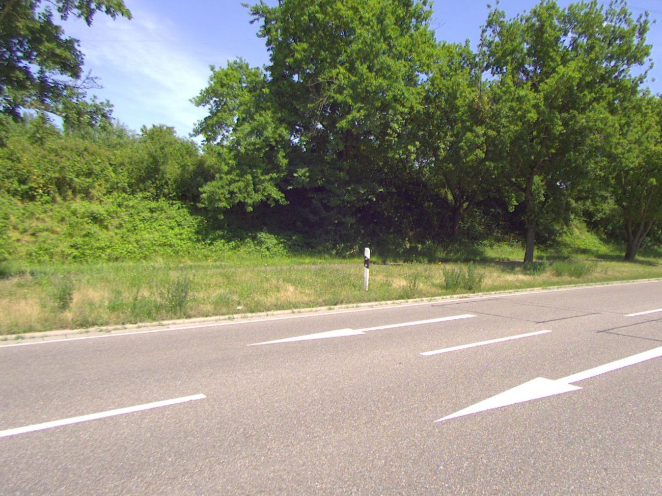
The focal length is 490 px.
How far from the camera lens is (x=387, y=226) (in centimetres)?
3005

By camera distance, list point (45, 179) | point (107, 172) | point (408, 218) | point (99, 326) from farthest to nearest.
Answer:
point (408, 218)
point (107, 172)
point (45, 179)
point (99, 326)

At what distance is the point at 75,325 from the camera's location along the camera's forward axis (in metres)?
7.90

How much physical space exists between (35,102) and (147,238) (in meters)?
9.25

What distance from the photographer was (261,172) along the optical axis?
20.5m

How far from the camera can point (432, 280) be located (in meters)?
14.6

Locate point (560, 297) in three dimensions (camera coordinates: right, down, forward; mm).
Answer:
(6077, 1250, 12824)

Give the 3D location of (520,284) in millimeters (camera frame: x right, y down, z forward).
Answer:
(5860, 1068, 14930)

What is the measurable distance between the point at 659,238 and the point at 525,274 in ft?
166

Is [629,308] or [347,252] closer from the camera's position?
[629,308]

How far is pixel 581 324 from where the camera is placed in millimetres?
8552

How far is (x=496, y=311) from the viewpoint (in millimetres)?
10225

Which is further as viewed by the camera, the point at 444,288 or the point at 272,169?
the point at 272,169

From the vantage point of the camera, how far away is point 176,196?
22774 millimetres

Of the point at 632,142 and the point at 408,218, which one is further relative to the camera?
the point at 408,218

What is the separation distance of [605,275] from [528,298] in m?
8.12

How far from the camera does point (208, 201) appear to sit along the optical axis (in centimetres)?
1983

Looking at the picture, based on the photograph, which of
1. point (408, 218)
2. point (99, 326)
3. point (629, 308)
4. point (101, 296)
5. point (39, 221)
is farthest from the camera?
point (408, 218)

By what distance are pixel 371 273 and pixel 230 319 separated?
6.32 m

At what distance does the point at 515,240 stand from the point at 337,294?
28369mm

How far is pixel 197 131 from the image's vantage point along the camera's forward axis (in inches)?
867

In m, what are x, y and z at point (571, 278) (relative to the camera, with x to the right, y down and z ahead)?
(8.48, 1.02, 16.99)

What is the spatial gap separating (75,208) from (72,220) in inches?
35.9
